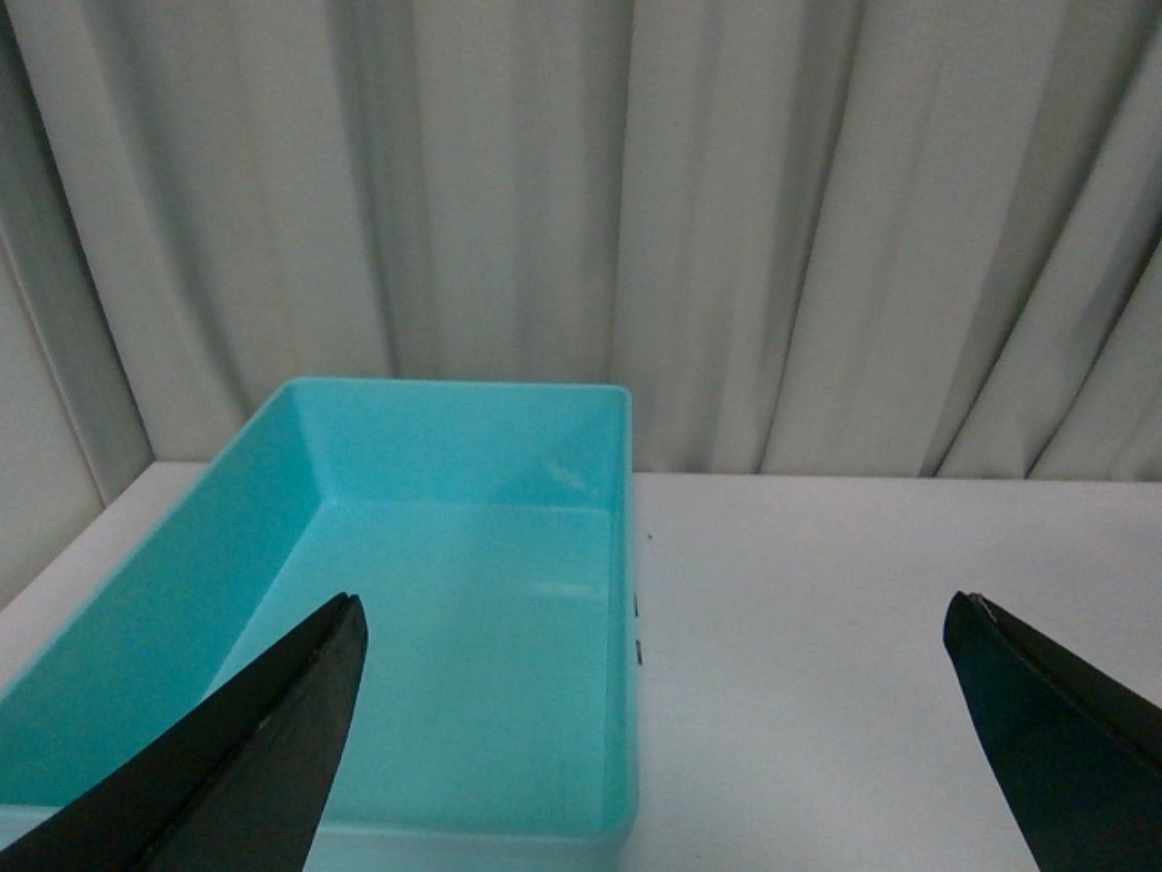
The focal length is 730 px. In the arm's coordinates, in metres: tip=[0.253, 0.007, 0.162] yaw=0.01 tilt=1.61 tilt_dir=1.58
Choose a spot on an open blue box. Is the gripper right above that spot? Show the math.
Open blue box: at (601, 438)
Going straight down, the gripper lands: below the picture
Offset right in the picture ≈ 0.013 m
Offset up in the picture ≈ 0.382 m
Picture right, in the arm's axes = (cos(yaw), sin(yaw)) = (cos(0.01), sin(0.01)) = (1.000, 0.010)
Picture up, in the arm's axes = (-sin(yaw), cos(yaw)) = (-0.010, 1.000)
Move = offset right * picture right + offset up * picture up = 0.013 * (1.000, 0.010) + 0.382 * (-0.010, 1.000) = (0.009, 0.382) m
Target = tip + move = (0.253, 0.007) + (0.009, 0.382) = (0.262, 0.389) m
Length of the move = sqrt(0.009^2 + 0.382^2) = 0.382 m
Lined up (within 0.02 m)? 0.382 >= 0.02, so no
